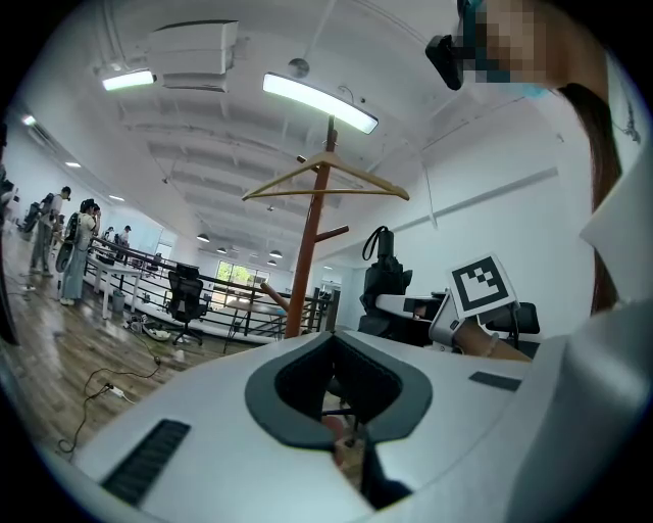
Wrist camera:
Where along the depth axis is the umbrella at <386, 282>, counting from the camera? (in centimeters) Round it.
25 centimeters.
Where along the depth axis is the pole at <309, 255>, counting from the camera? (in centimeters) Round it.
36 centimeters.
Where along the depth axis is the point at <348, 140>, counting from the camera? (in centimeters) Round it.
208 centimeters.
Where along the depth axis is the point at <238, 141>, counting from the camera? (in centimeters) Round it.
202 centimeters.
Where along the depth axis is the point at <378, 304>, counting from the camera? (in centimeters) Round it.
24 centimeters.
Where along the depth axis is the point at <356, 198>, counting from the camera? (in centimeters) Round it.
317 centimeters.
